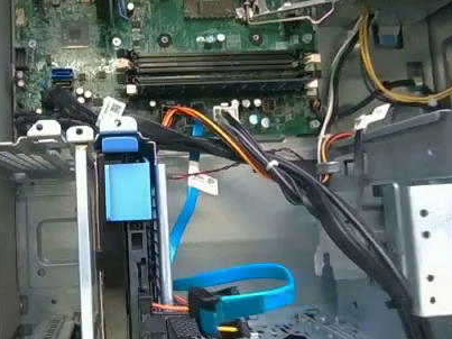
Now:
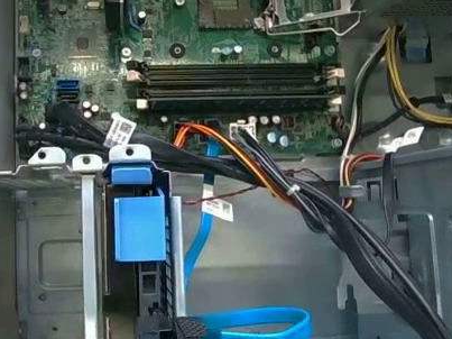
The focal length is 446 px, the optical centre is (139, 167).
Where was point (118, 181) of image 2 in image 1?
[108, 149]
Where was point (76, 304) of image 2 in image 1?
[73, 279]
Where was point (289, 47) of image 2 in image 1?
[270, 35]
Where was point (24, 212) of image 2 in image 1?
[22, 193]
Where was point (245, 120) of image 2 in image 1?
[228, 103]
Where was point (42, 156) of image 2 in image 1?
[39, 128]
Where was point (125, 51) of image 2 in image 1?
[115, 40]
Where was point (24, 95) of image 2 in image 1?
[21, 83]
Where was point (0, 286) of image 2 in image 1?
[2, 259]
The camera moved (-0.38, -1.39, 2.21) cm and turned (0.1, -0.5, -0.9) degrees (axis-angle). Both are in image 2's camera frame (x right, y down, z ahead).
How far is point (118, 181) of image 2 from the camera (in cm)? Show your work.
Match in image 1: (108, 149)
Lens distortion: small
Corrected for the turn = (108, 149) rotated by (-0.1, 0.5, 0.9) degrees = (112, 149)
Parallax in y = 149 - 181 = -32 px
Pixels from centre = 149 - 167 = -18 px
Depth = (focal length * move down - pixels from centre * move ahead) / parallax = (446 * (-1.39) - (-18) * 2.21) / (-32) = (-619.94 - (-39.78)) / (-32) = -580.16 / (-32) = 18.1 cm
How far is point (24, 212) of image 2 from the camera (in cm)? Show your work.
Match in image 1: (22, 193)
Lens distortion: small
Corrected for the turn = (22, 193) rotated by (-0.1, 0.5, 0.9) degrees = (26, 192)
Parallax in y = 192 - 212 = -20 px
Pixels from centre = 192 - 167 = 25 px
Depth = (focal length * move down - pixels from centre * move ahead) / parallax = (446 * (-1.39) - 25 * 2.21) / (-20) = (-619.94 - 55.25) / (-20) = -675.19 / (-20) = 33.8 cm
